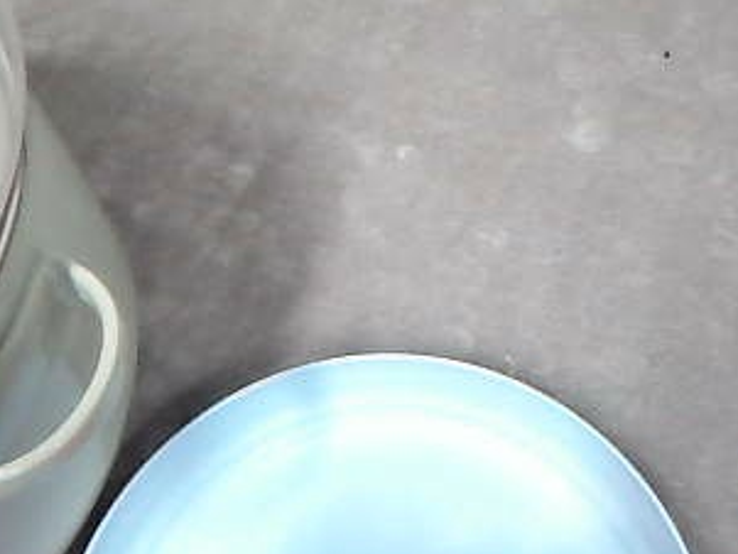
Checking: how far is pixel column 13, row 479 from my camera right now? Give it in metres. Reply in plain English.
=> In this image, the depth of pixel column 13, row 479 is roughly 0.275 metres.
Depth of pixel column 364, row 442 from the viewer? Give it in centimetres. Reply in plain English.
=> Pixel column 364, row 442 sits 39.0 centimetres from the camera.
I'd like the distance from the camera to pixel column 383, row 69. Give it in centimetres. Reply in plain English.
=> The depth of pixel column 383, row 69 is 49.1 centimetres.
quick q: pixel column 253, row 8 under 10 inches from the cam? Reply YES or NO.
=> NO
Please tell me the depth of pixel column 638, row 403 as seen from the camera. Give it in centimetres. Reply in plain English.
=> The z-distance from the camera to pixel column 638, row 403 is 39.7 centimetres.
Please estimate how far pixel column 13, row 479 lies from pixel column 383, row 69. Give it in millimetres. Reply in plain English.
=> The vector from pixel column 13, row 479 to pixel column 383, row 69 has a length of 275 millimetres.
